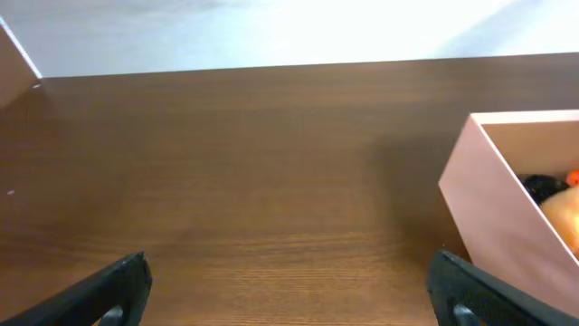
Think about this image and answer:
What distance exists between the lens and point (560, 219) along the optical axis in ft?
0.824

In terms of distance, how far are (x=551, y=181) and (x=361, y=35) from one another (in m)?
0.383

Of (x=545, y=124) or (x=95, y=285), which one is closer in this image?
(x=95, y=285)

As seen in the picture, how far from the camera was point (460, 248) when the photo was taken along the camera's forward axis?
29.1 cm

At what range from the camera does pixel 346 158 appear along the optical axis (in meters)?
0.392

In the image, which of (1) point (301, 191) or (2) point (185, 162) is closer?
(1) point (301, 191)

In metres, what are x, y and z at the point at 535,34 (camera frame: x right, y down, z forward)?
(0.454, -0.239, 0.540)

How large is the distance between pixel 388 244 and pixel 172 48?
0.531 meters

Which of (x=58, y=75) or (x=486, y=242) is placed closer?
(x=486, y=242)

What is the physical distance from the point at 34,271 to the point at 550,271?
44.9 cm

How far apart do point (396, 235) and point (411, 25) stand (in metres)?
0.415

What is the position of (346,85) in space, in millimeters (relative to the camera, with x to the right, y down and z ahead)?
(98, -139, 523)

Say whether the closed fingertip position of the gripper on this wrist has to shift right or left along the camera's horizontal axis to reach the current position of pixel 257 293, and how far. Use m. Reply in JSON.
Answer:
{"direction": "left", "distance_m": 0.030}

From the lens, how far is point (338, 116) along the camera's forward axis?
0.459 metres

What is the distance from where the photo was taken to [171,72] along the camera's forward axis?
1.967 ft

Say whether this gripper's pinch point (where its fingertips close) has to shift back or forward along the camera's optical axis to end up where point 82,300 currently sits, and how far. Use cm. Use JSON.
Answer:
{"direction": "back", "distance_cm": 2.9}

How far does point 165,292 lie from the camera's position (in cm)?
27.8

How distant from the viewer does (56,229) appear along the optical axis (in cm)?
33.7

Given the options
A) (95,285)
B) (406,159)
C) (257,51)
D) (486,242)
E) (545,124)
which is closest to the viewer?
(95,285)

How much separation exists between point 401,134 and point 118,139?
42.8cm

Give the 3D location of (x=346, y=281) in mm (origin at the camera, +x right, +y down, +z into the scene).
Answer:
(53, 110, 275)

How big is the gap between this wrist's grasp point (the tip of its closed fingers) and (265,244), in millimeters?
221

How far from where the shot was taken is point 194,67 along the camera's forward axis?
603mm

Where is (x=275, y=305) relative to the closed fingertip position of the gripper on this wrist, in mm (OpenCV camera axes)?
(-13, 94, 168)

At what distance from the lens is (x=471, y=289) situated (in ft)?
0.240

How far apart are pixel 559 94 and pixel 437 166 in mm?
284

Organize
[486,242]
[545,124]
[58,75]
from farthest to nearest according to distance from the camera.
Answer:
1. [58,75]
2. [545,124]
3. [486,242]
